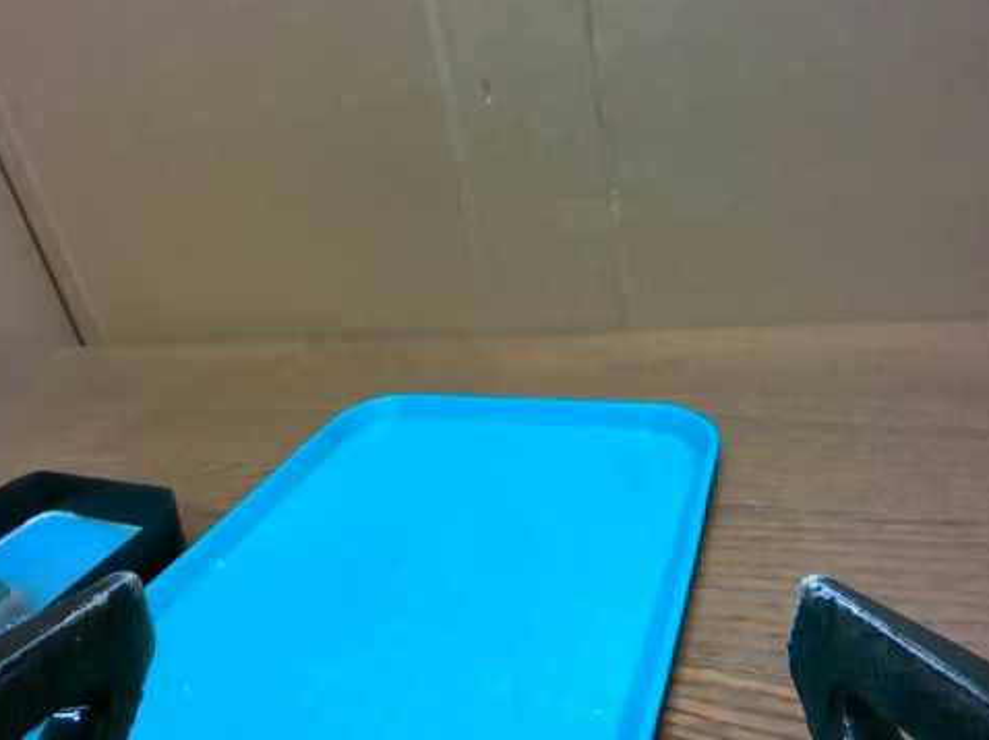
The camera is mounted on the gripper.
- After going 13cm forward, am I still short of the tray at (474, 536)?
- Yep.
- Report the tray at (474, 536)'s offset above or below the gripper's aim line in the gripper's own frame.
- Down 18.6cm.
